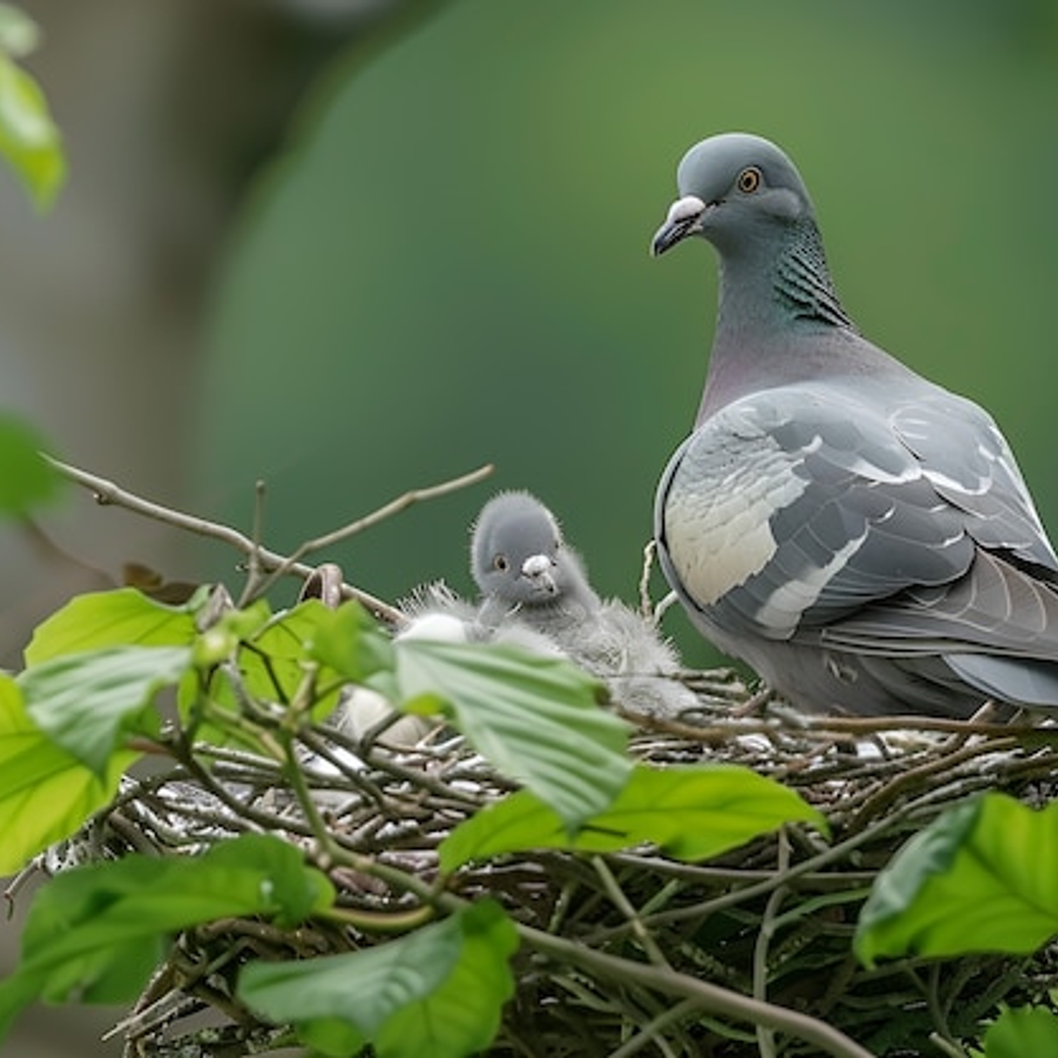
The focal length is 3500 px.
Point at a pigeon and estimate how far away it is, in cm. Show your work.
Pixel: (861, 498)
Opposite edges: (668, 214), (1038, 711)
Size in the image = √((1038 - 668)² + (711 - 214)²) = 620 px
True size ≈ 28.6 cm
Depth = focal length × true size / size in the image = 3500 × 28.6 / 620 = 161.5 cm
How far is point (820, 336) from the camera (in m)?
1.876
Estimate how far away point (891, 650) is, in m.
1.533
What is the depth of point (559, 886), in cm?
132.5
